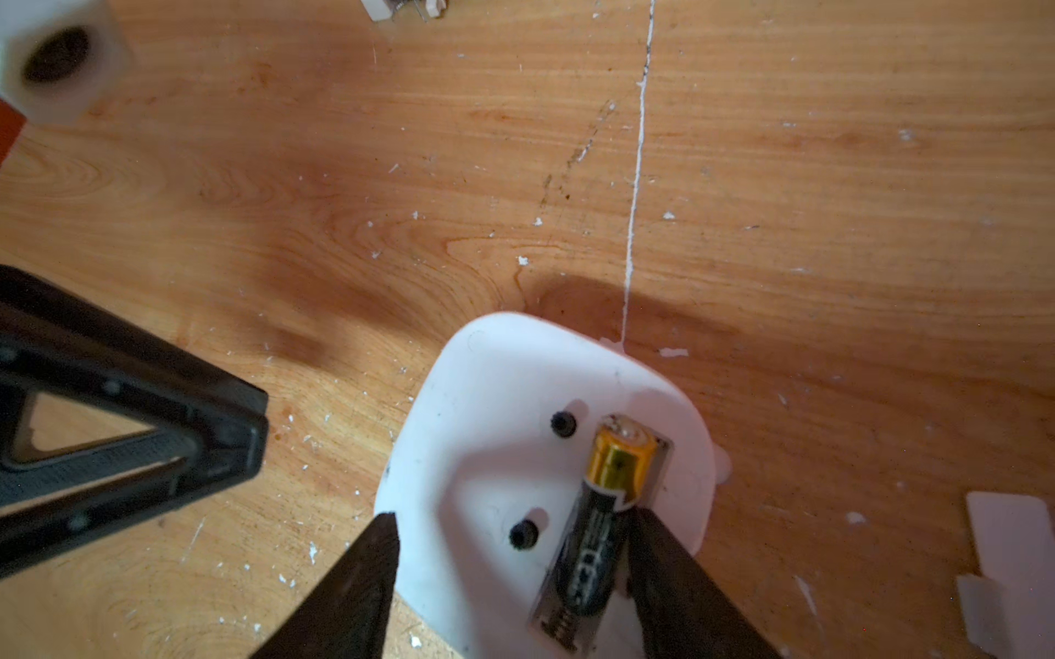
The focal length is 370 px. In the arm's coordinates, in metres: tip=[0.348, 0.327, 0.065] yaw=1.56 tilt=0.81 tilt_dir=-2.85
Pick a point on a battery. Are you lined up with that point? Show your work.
Battery: at (604, 514)
Spot straight below the gripper: (522, 529)
Offset right in the picture ≈ 0.022 m
Offset up in the picture ≈ 0.006 m
Picture right, in the arm's axes = (cos(yaw), sin(yaw)) = (cos(1.56), sin(1.56)) = (0.011, 1.000)
Picture up, in the arm's axes = (-sin(yaw), cos(yaw)) = (-1.000, 0.011)
Move = offset right × picture right + offset up × picture up = 0.022 × (0.011, 1.000) + 0.006 × (-1.000, 0.011) = (-0.006, 0.022) m
New position = tip + move = (0.348, 0.327) + (-0.006, 0.022) = (0.342, 0.349) m
Length of the move = √((-0.006)² + 0.022²) = 0.023 m
Lined up (within 0.02 m)? 0.023 ≥ 0.02, so no
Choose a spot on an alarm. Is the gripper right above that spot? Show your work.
Alarm: at (502, 410)
Spot straight below the gripper: (522, 529)
Offset right in the picture ≈ -0.006 m
Offset up in the picture ≈ 0.029 m
Picture right, in the arm's axes = (cos(yaw), sin(yaw)) = (cos(1.56), sin(1.56)) = (0.011, 1.000)
Picture up, in the arm's axes = (-sin(yaw), cos(yaw)) = (-1.000, 0.011)
Move = offset right × picture right + offset up × picture up = -0.006 × (0.011, 1.000) + 0.029 × (-1.000, 0.011) = (-0.029, -0.006) m
New position = tip + move = (0.348, 0.327) + (-0.029, -0.006) = (0.319, 0.321) m
Length of the move = √((-0.029)² + (-0.006)²) = 0.030 m
Lined up (within 0.02 m)? 0.030 ≥ 0.02, so no
